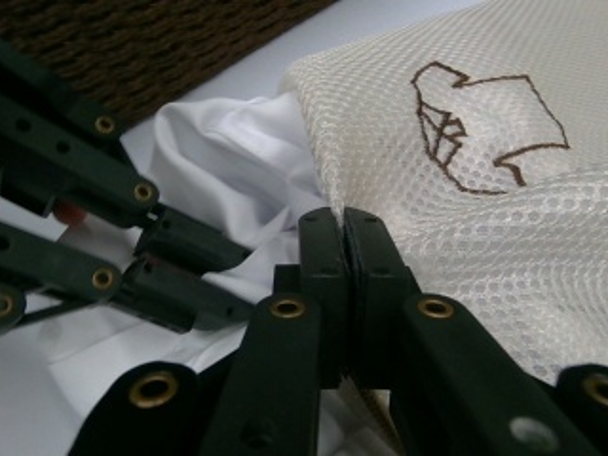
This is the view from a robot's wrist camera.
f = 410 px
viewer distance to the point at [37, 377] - 20.8 centimetres.
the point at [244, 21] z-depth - 28.6 centimetres.
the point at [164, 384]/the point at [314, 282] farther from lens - The point at [314, 282].
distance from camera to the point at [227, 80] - 29.8 centimetres.
